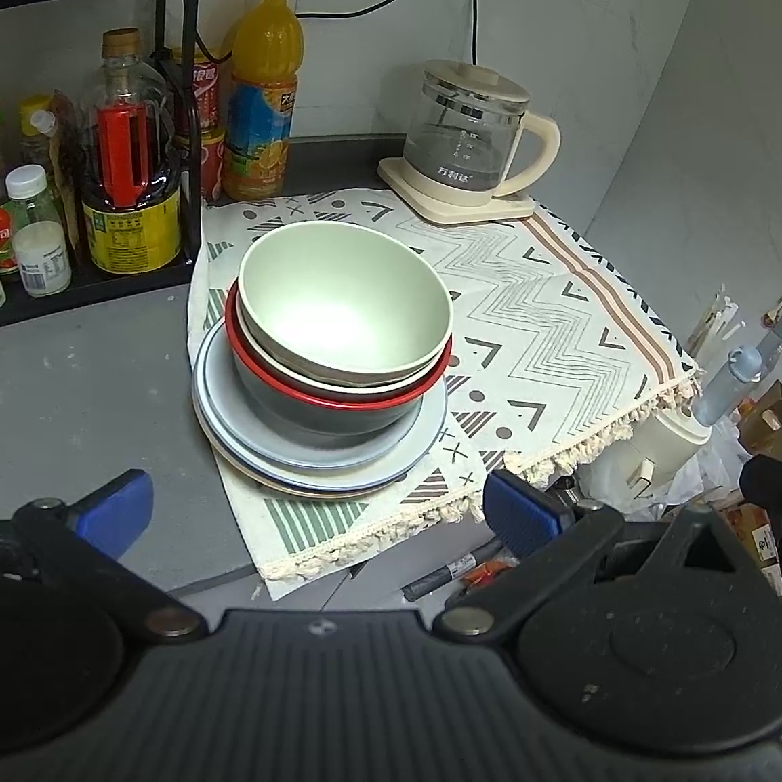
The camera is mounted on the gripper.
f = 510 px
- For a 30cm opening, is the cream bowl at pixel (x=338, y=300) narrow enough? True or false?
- True.
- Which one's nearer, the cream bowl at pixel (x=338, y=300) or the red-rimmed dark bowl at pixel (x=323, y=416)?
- The red-rimmed dark bowl.
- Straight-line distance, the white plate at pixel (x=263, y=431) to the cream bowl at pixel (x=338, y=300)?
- 0.127m.
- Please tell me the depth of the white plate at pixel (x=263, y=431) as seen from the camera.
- 0.358m.
